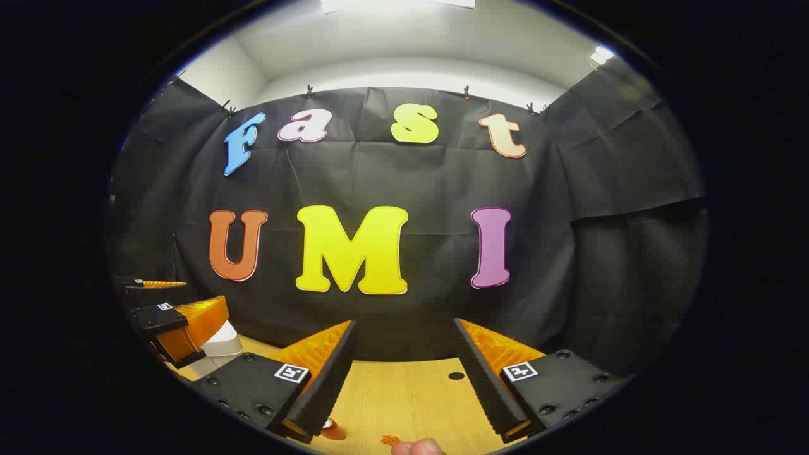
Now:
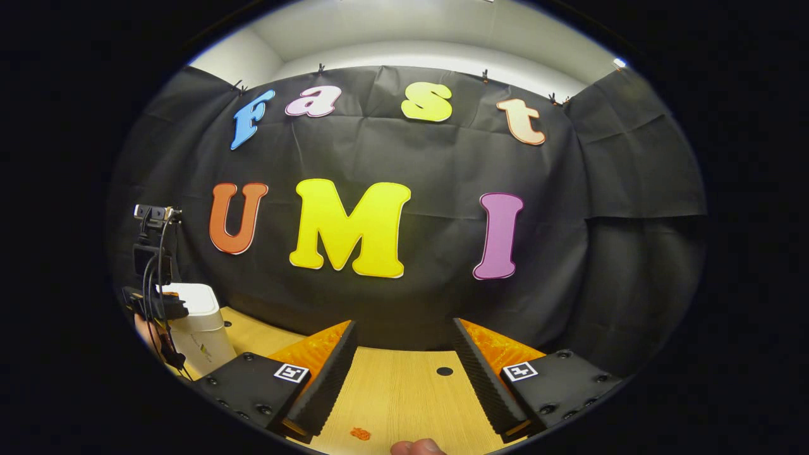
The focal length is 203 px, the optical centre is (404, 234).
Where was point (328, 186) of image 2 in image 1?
[329, 212]
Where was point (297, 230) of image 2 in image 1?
[301, 256]
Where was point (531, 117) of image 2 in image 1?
[511, 131]
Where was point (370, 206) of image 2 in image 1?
[371, 229]
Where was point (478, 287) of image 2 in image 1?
[477, 294]
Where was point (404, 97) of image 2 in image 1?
[393, 120]
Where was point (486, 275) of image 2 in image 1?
[483, 283]
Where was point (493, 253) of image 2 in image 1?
[488, 263]
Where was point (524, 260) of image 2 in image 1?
[517, 266]
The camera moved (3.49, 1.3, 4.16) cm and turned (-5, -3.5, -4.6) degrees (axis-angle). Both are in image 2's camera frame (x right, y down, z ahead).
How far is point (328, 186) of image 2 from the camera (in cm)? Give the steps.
Same point in image 1: (329, 212)
Lens distortion: too large to triangulate
Depth ≈ 55.0 cm
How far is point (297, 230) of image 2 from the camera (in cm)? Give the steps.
Same point in image 1: (301, 256)
Lens distortion: too large to triangulate
Depth ≈ 55.0 cm
